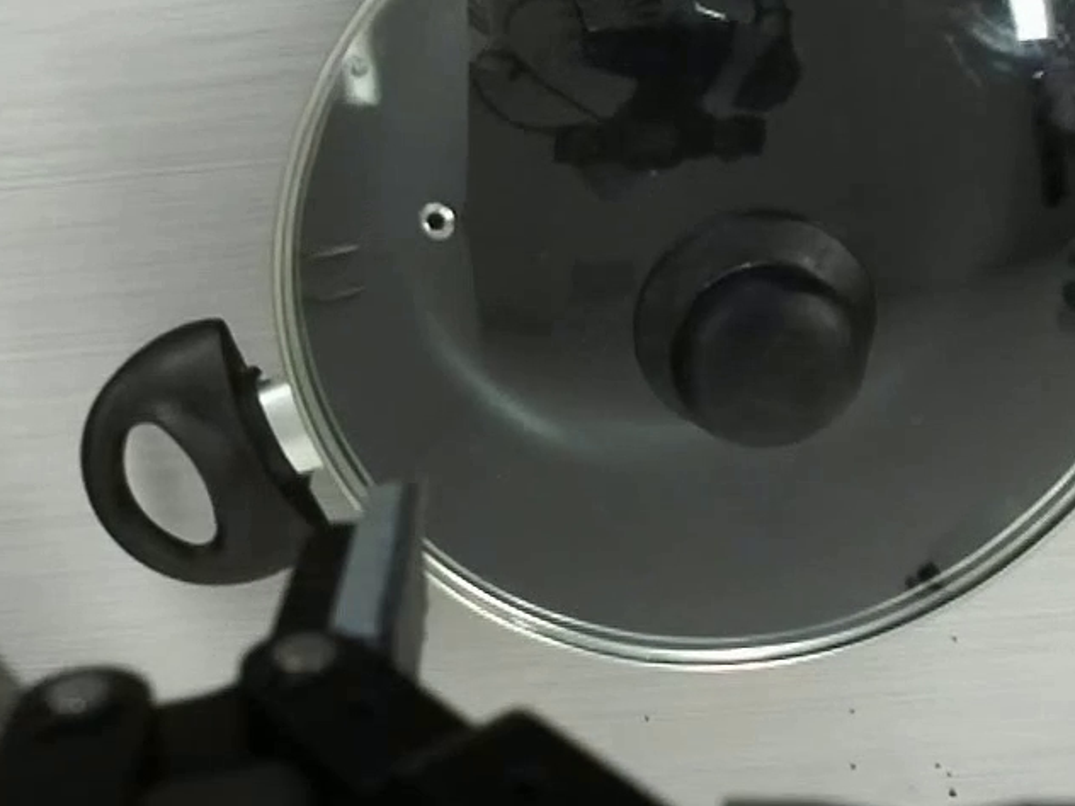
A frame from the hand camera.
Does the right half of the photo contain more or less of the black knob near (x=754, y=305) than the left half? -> more
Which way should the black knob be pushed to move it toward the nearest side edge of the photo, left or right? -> right
